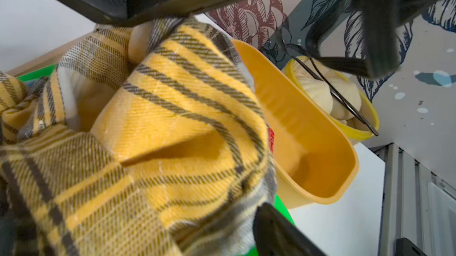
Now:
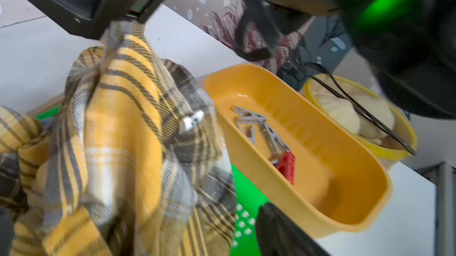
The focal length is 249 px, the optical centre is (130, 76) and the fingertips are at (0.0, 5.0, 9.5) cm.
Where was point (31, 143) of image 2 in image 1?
[17, 108]
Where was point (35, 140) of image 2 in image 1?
[21, 105]
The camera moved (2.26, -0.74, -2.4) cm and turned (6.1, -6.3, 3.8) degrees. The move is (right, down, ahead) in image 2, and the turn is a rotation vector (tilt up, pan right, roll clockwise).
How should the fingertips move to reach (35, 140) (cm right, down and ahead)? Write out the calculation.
In image 1: (21, 105)
Lens distortion: small
With the camera's turn undone = (21, 105) rotated by (-6.1, 6.3, -3.8) degrees = (53, 137)
Disparity in x = 53 - 35 = 18 px
Pixels from centre = 53 - 130 = -77 px
Depth = (focal length * move right - pixels from centre * move ahead) / disparity = (249 * 2.26 - (-77) * (-2.4)) / 18 = (562.74 - 184.8) / 18 = 377.94 / 18 = 21.0 cm
Right of the camera ≈ -8.0 cm
Down from the camera ≈ 5.1 cm
From the fingertips = (right, down, depth) - fingertips = (-8.0, 5.1, 21.0) - (0.0, 5.0, 9.5) = (-8.0, 0.1, 11.5) cm
Between the fingers? no
